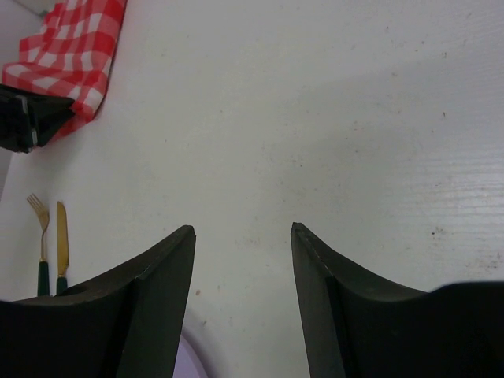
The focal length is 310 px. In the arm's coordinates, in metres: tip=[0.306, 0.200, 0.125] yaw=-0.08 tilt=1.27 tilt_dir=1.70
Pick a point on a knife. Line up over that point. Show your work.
Knife: pixel (64, 259)
Going straight down, the gripper lands at: (322, 254)
Gap right in the picture ≈ -0.359 m
Gap up in the picture ≈ 0.020 m
Picture right, in the arm's axes = (cos(yaw), sin(yaw)) = (cos(-0.08), sin(-0.08)) = (0.997, -0.080)
Picture up, in the arm's axes = (-sin(yaw), cos(yaw)) = (0.080, 0.997)
Move = gap right * picture right + gap up * picture up = -0.359 * (0.997, -0.080) + 0.020 * (0.080, 0.997) = (-0.356, 0.049) m
New position = tip + move = (0.306, 0.200) + (-0.356, 0.049) = (-0.050, 0.249) m
Distance to move = sqrt((-0.356)^2 + 0.049^2) = 0.359 m
Lined up before moving (within 0.02 m)? 0.359 >= 0.02, so no
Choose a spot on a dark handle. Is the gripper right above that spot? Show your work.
Dark handle: pixel (44, 272)
Going straight down, the gripper lands at: (322, 254)
Gap right in the picture ≈ -0.403 m
Gap up in the picture ≈ 0.006 m, after correcting for the viewing angle (in raw pixels, the point is below the landing spot)
Picture right, in the arm's axes = (cos(yaw), sin(yaw)) = (cos(-0.08), sin(-0.08)) = (0.997, -0.080)
Picture up, in the arm's axes = (-sin(yaw), cos(yaw)) = (0.080, 0.997)
Move = gap right * picture right + gap up * picture up = -0.403 * (0.997, -0.080) + 0.006 * (0.080, 0.997) = (-0.401, 0.038) m
New position = tip + move = (0.306, 0.200) + (-0.401, 0.038) = (-0.095, 0.238) m
Distance to move = sqrt((-0.401)^2 + 0.038^2) = 0.403 m
Lined up (within 0.02 m)? 0.403 >= 0.02, so no
